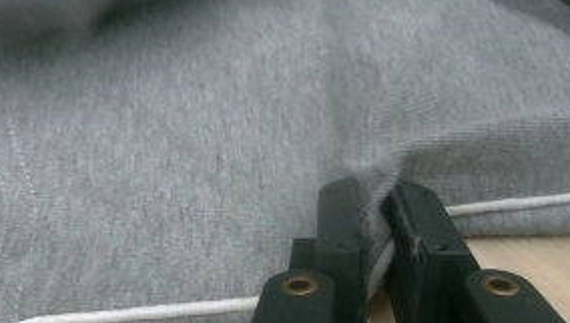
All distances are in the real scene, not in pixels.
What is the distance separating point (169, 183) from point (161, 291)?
0.079 feet

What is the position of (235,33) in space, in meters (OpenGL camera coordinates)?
(-0.014, 0.037, -0.132)

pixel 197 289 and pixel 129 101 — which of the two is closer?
pixel 197 289

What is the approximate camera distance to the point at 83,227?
0.099 metres

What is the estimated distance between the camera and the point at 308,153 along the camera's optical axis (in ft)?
0.334

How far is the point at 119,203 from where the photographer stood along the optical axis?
10.0 centimetres

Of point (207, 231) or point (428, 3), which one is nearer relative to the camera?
point (207, 231)

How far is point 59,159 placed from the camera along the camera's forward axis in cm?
10.8

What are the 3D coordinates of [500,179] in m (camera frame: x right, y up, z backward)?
(0.050, -0.004, -0.096)

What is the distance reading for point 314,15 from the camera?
13.2 centimetres

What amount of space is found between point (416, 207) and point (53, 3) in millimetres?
110

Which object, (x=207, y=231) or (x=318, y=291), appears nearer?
(x=318, y=291)

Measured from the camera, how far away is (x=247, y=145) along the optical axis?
4.10 inches

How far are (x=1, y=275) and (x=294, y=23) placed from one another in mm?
97

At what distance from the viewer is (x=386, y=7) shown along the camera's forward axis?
12.7cm

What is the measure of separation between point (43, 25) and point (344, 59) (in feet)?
0.282

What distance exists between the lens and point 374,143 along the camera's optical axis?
0.098m
